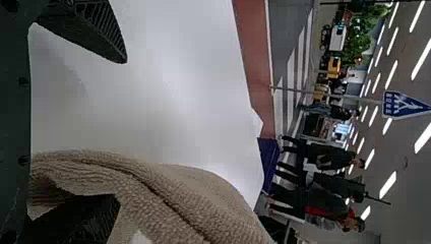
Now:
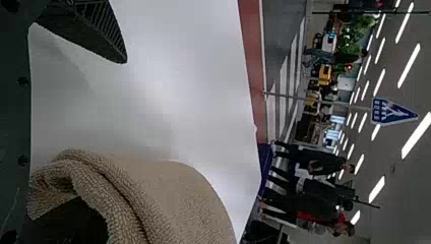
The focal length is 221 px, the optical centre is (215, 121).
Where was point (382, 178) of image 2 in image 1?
[394, 174]
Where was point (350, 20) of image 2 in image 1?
[360, 10]
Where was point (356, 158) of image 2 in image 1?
[366, 152]
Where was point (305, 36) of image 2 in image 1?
[313, 28]
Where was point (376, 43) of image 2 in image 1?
[388, 33]
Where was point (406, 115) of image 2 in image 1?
[420, 108]
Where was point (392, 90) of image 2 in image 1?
[405, 83]
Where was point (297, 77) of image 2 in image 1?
[305, 71]
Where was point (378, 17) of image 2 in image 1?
[391, 6]
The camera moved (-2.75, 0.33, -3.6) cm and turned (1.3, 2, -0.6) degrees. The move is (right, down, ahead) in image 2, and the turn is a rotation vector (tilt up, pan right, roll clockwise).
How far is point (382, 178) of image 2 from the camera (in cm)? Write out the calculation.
In image 1: (394, 174)
Lens distortion: small
Corrected for the turn = (394, 174) rotated by (-1.3, -2, 0.6) degrees = (382, 180)
Disparity in y = 180 - 178 = 2 px, too small to triangulate
Estimated depth ≈ 489.6 cm
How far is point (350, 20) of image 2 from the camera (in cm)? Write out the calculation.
In image 1: (360, 10)
Lens distortion: small
Corrected for the turn = (360, 10) rotated by (-1.3, -2, 0.6) degrees = (349, 20)
Disparity in x = 349 - 350 = -1 px, too small to triangulate
Estimated depth ≈ 684.4 cm
